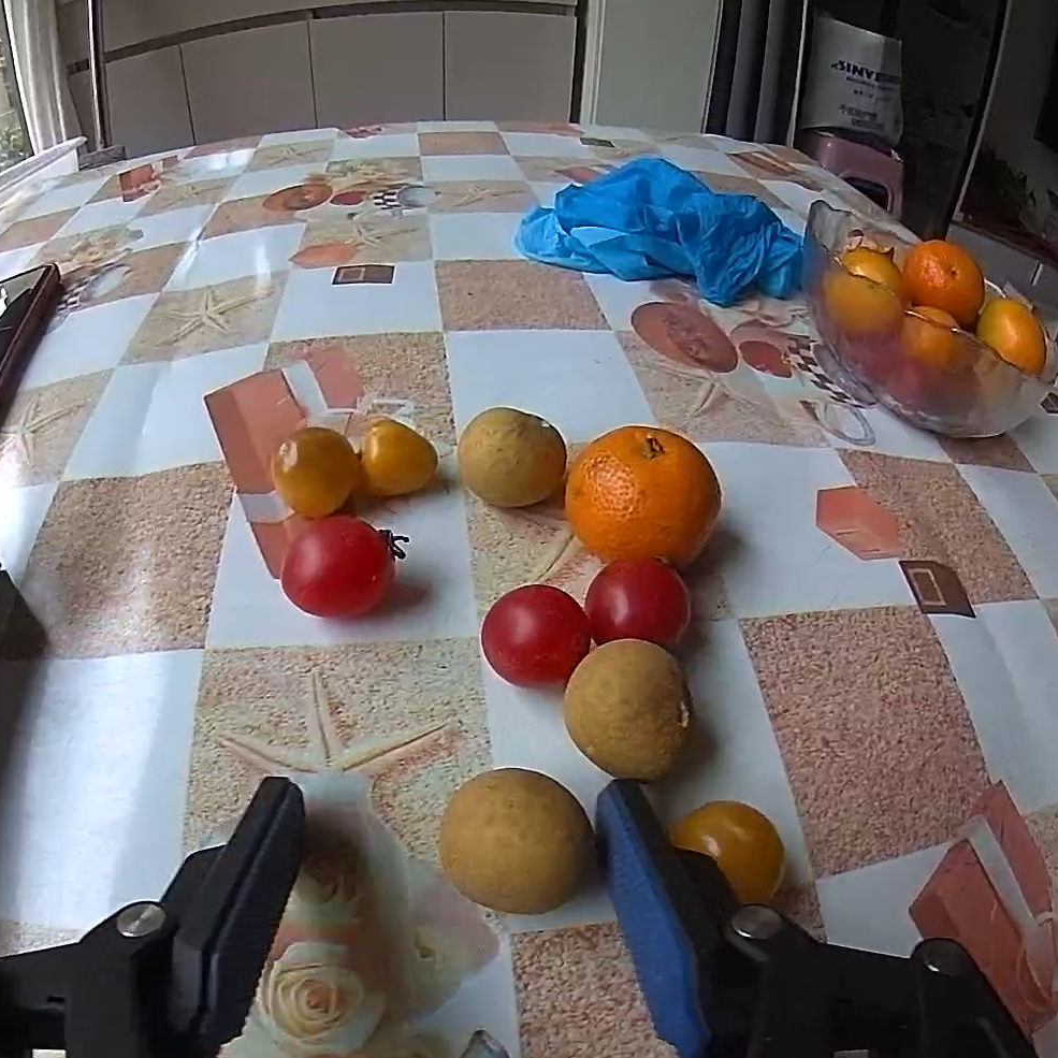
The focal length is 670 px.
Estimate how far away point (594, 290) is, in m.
0.255
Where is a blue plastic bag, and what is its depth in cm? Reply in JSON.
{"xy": [648, 220], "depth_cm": 24.5}
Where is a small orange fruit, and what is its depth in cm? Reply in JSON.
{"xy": [642, 491], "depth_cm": 14.4}
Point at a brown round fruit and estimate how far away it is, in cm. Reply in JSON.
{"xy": [624, 705], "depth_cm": 11.5}
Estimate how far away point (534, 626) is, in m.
0.133
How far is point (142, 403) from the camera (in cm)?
21.0
